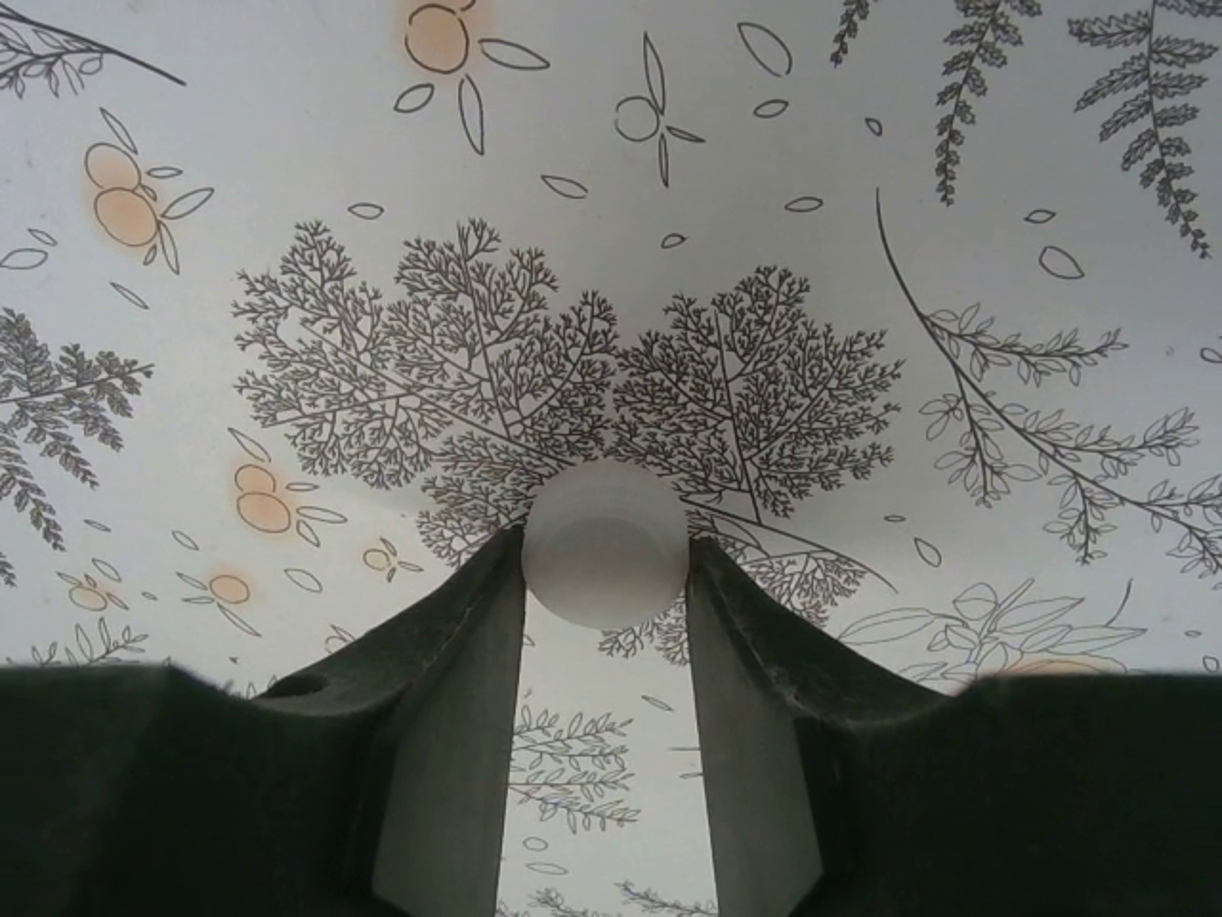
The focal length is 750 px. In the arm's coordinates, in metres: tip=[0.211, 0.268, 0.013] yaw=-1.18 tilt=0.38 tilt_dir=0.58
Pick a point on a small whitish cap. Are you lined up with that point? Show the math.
Small whitish cap: at (604, 541)
Going straight down, the gripper lands at: (606, 552)
Offset right in the picture ≈ 0.001 m
Offset up in the picture ≈ 0.009 m
Picture right, in the arm's axes = (cos(yaw), sin(yaw)) = (cos(-1.18), sin(-1.18)) = (0.381, -0.925)
Picture up, in the arm's axes = (-sin(yaw), cos(yaw)) = (0.925, 0.381)
Move = offset right × picture right + offset up × picture up = 0.001 × (0.381, -0.925) + 0.009 × (0.925, 0.381) = (0.009, 0.003) m
Target = tip + move = (0.211, 0.268) + (0.009, 0.003) = (0.220, 0.271) m
Length of the move = √(0.009² + 0.003²) = 0.009 m
Lined up (within 0.02 m)? 0.009 < 0.02, so yes
